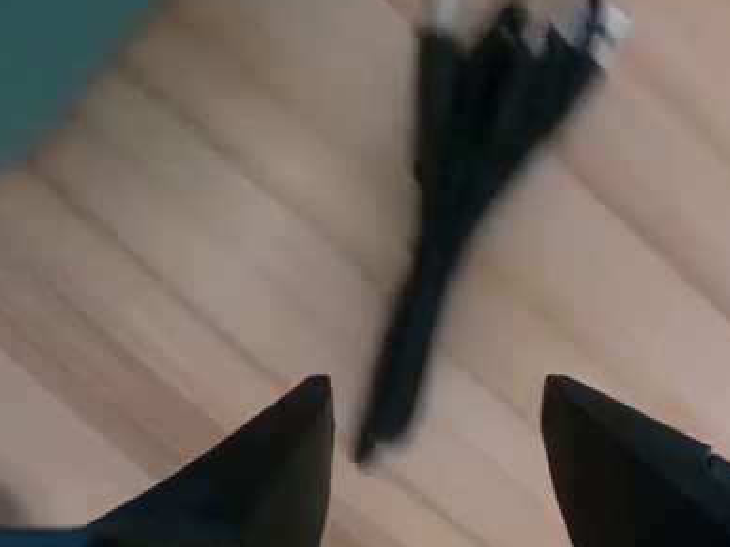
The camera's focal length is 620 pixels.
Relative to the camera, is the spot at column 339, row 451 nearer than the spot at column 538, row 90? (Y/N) N
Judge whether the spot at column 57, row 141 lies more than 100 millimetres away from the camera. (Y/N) Y
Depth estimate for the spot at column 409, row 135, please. ~160 millimetres
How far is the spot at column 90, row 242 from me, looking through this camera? ~174 millimetres
